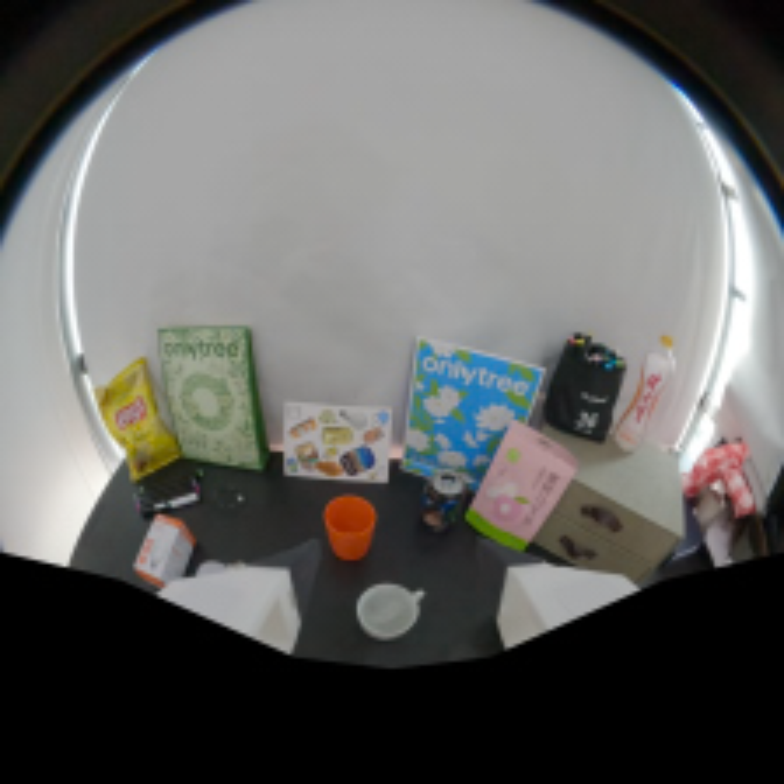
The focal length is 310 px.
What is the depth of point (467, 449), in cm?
54.0
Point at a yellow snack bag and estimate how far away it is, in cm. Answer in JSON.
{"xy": [134, 418], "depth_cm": 45.4}
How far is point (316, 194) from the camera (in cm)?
36.8
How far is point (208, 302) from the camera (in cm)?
43.9
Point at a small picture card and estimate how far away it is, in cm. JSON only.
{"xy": [337, 442], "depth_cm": 57.6}
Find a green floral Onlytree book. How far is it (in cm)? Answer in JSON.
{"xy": [211, 397], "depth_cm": 49.7}
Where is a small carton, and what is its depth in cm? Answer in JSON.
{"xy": [162, 551], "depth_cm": 30.5}
